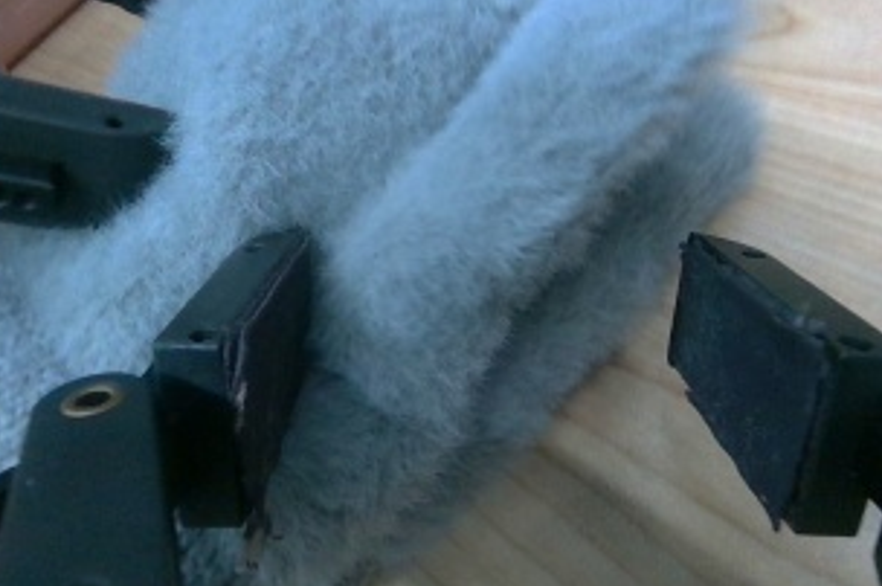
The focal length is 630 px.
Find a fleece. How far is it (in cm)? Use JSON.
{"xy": [433, 68], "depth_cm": 9.0}
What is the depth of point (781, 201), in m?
0.130
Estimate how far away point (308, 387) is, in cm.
9.0
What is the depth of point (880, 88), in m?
0.137
